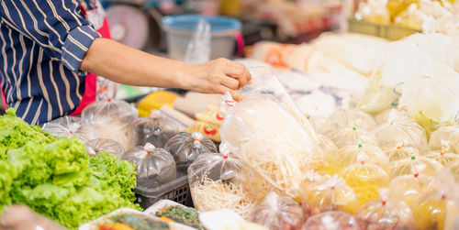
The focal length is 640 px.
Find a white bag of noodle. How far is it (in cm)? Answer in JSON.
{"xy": [219, 183], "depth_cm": 151.2}
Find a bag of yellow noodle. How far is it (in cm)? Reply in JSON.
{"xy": [331, 196], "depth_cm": 137.5}
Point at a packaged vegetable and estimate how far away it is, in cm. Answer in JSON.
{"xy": [270, 143], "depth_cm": 144.2}
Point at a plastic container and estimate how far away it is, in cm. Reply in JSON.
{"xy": [187, 29], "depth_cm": 274.3}
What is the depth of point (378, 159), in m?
1.52
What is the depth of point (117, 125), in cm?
185.2
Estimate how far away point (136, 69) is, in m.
1.60
